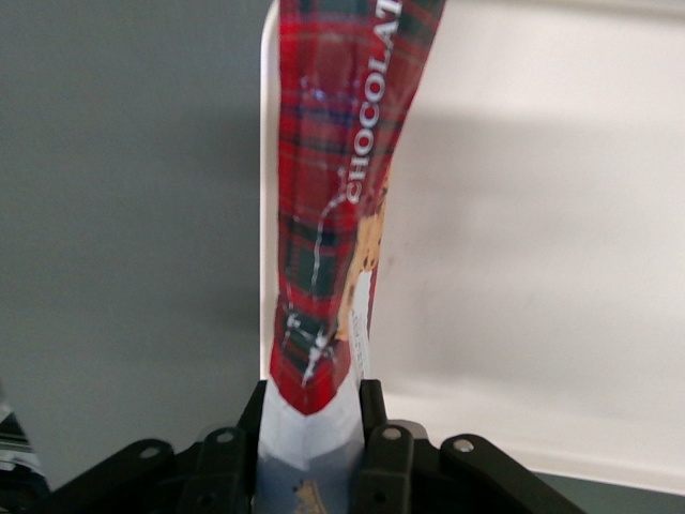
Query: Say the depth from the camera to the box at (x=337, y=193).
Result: The box at (x=337, y=193) sits about 8cm away.
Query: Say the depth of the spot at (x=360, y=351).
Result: The spot at (x=360, y=351) sits about 14cm away.
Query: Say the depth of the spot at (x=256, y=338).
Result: The spot at (x=256, y=338) sits about 27cm away.
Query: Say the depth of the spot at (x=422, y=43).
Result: The spot at (x=422, y=43) sits about 7cm away.
